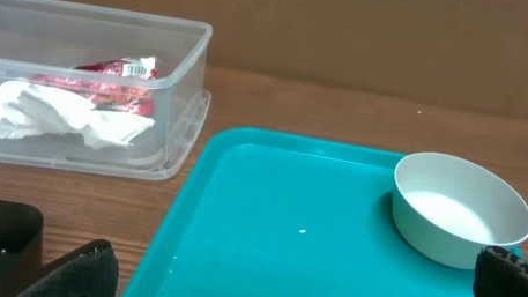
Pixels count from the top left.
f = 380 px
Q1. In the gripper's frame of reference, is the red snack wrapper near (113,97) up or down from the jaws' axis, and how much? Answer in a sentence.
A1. The up/down offset of the red snack wrapper near (113,97) from the tool axis, in the tool frame, is 4.5 cm down.

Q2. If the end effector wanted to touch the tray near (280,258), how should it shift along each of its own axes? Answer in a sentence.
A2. In the end effector's own frame, reaching the tray near (280,258) takes a move of 1.4 cm left, 15.2 cm down and 15.2 cm forward.

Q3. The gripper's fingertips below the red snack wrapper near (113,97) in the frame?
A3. Yes.

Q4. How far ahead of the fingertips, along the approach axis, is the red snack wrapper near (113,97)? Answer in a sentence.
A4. Measured along the approach axis, the fingertips are short of the red snack wrapper near (113,97) by 22.8 cm.

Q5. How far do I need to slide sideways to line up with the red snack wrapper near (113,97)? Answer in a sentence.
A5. I need to move sideways to line up with the red snack wrapper near (113,97), and the move is 15.8 cm left.

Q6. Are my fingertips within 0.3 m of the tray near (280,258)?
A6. Yes.

